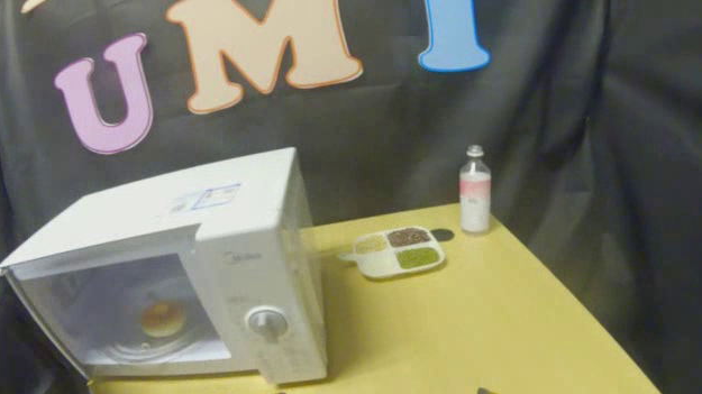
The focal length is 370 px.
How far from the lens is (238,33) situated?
644 mm

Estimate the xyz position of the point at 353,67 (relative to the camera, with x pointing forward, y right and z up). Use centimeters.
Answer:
(69.5, 0.1, 30.2)

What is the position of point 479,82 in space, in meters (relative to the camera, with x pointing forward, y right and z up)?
(0.718, 0.271, 0.294)

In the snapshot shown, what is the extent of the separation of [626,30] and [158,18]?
1.031 m

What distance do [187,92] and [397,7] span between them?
0.473 m

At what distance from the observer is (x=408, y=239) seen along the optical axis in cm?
67.4

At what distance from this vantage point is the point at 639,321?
65.4 cm

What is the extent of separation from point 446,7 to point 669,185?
0.642 meters

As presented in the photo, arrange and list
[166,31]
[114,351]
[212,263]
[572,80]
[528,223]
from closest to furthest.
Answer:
[212,263], [114,351], [166,31], [572,80], [528,223]

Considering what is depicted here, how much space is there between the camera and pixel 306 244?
45.4 cm

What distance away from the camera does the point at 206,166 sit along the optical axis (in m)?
0.545

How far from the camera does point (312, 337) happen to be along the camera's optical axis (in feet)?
1.164

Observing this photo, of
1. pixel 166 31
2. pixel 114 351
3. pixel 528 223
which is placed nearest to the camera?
pixel 114 351

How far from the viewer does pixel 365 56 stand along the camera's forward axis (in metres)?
0.688

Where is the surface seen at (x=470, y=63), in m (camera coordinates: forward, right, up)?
(0.699, 0.246, 0.337)

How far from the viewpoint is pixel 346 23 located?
0.657 m

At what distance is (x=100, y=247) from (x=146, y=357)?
0.198 m

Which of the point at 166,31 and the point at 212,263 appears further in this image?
the point at 166,31

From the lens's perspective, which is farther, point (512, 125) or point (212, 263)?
point (512, 125)

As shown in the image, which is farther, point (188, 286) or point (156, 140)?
point (156, 140)

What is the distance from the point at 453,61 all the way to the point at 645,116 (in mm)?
454

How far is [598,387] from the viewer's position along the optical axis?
0.280 metres

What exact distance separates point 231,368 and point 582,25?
41.02 inches
